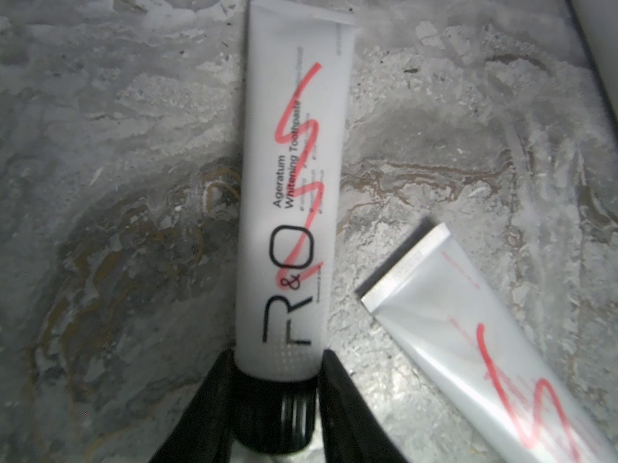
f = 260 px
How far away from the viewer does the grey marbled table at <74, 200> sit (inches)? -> About 3.7 inches from the camera.
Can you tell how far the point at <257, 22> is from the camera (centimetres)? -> About 10.5 centimetres from the camera.
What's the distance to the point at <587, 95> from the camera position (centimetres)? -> It's 15.5 centimetres away.
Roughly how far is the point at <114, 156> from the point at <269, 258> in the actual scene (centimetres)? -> Estimated: 7.5 centimetres.
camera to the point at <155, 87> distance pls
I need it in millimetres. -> The camera is 101 millimetres from the point at <155, 87>.
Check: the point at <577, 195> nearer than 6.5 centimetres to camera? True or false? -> false
